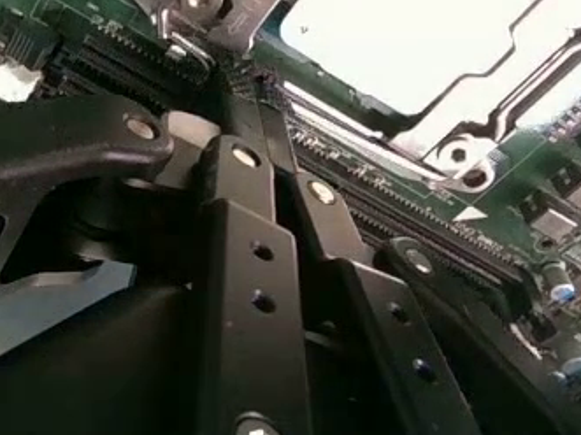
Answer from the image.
Question: Checking: how far is pixel <571, 125> from my camera right now?
Options: 8.8 cm | 16.8 cm | 32.1 cm
Answer: 16.8 cm

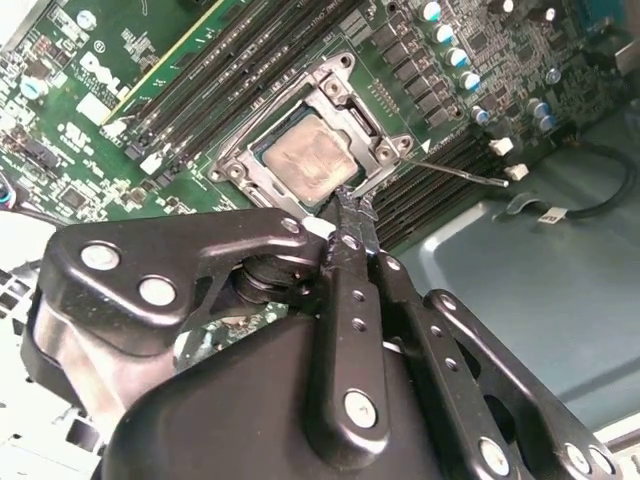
Question: Checking: how far is the cpu at <306, 161> from my camera right now?
Options: 21.9 cm | 31.2 cm | 63.2 cm | 44.4 cm
Answer: 21.9 cm

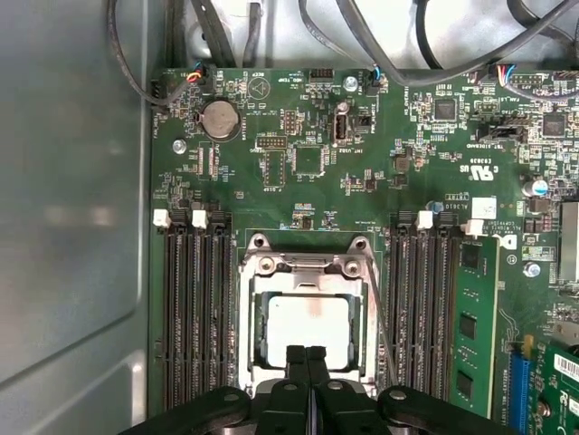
Question: Checking: how far is the cpu cover at <306, 266> from my camera right now?
Options: 35.7 cm | 66.1 cm | 122.2 cm | 19.3 cm
Answer: 19.3 cm

